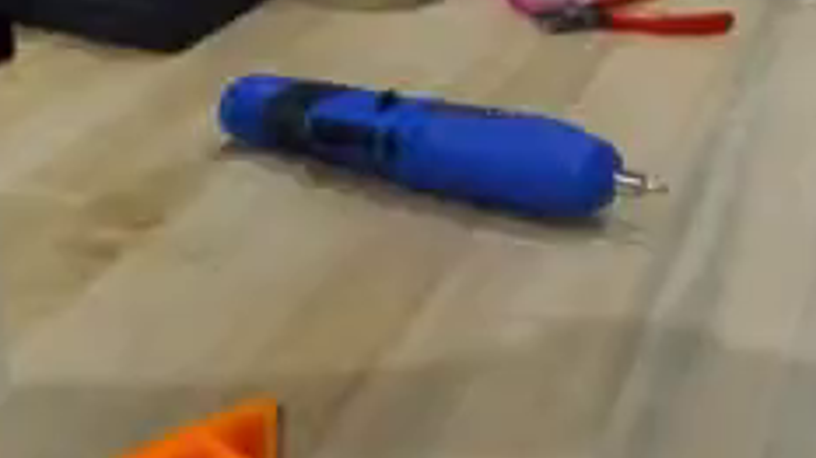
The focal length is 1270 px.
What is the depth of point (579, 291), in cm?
55.4
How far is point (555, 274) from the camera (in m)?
0.568
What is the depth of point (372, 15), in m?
0.854
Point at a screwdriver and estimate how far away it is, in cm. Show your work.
Position in the image: (513, 162)
Endpoints: (223, 113), (658, 186)
Size in the image = sqrt((658 - 223)^2 + (186 - 113)^2) = 441 px
Actual size ≈ 22.0 cm
Distance = focal length * actual size / size in the image = 1270 * 22.0 / 441 = 63.4 cm
